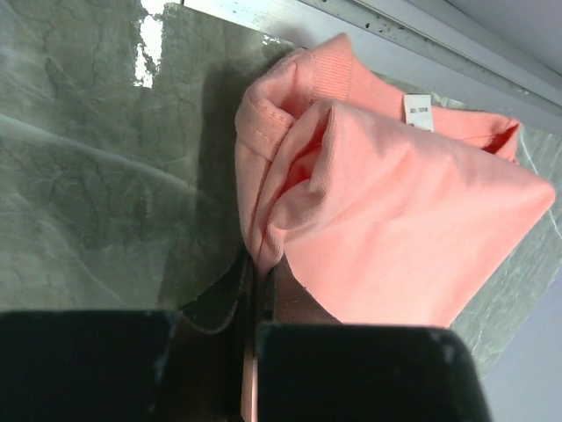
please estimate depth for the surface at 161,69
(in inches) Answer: ~4.4 inches
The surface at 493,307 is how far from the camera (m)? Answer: ~0.437 meters
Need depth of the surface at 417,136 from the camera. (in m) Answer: ~0.149 meters
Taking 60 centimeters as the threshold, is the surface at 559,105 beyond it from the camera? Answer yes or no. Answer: no
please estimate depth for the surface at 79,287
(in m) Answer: ~0.133 meters
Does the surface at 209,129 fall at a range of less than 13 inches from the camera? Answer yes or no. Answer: yes
